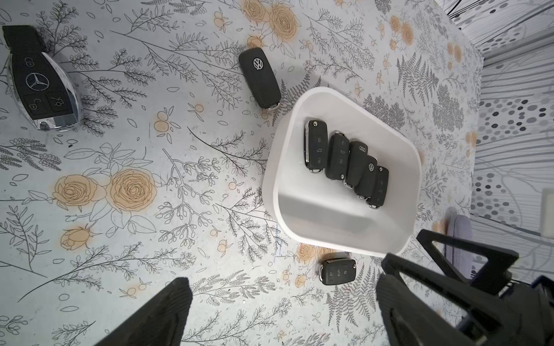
If the end effector travels 9 centimeters straight along where it's pointed, does it stop short of the VW key? Answer yes or no. -> Yes.
Is the arm lined up on the VW key, give or take 3 centimeters? Answer yes or no. -> No.
